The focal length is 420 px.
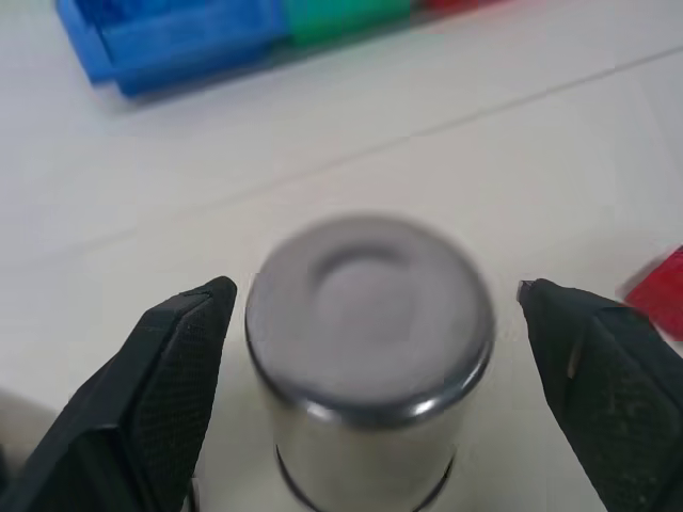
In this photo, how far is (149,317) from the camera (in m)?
0.07

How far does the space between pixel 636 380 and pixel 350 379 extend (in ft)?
0.14

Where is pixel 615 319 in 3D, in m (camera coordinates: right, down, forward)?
(0.046, 0.010, 0.069)

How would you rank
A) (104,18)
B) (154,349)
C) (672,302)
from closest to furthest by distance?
(154,349) < (672,302) < (104,18)

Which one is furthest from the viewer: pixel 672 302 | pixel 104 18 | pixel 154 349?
pixel 104 18

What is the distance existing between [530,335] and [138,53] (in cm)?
27.3

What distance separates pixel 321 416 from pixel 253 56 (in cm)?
29.0

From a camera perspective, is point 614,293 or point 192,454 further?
point 614,293

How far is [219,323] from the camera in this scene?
0.280 ft

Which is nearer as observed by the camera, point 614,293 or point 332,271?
point 332,271

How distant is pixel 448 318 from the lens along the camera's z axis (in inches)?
3.11

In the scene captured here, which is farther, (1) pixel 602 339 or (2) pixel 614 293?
(2) pixel 614 293

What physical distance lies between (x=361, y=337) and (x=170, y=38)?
0.26 metres

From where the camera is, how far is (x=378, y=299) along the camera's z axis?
0.258ft

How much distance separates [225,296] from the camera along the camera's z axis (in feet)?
0.29

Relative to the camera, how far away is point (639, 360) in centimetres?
6.1

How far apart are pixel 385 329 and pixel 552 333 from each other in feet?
0.11

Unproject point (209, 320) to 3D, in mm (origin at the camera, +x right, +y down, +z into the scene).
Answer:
(-26, 12, 82)

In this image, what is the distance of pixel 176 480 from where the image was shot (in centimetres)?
6.6

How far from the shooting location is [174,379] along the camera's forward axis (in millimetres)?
68

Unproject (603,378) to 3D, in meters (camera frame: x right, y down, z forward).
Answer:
(0.043, 0.020, 0.068)

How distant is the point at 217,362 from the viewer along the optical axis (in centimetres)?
8.4
